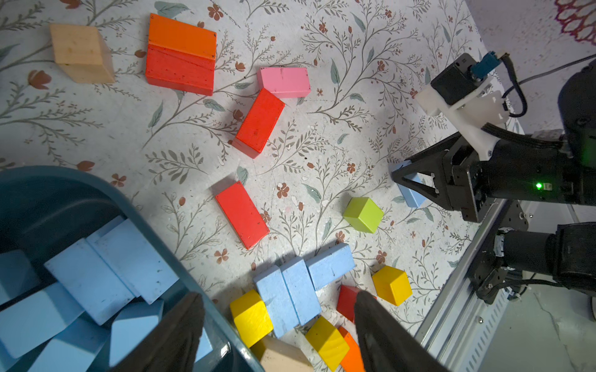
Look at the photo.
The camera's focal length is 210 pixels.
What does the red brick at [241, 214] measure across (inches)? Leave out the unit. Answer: 1.1
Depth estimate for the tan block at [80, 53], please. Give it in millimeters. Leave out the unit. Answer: 157
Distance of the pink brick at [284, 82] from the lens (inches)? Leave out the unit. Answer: 9.1
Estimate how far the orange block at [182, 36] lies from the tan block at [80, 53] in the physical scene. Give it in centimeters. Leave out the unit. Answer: 8.0
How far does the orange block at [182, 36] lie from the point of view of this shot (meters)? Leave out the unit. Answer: 0.197
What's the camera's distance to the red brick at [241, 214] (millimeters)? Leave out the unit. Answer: 204
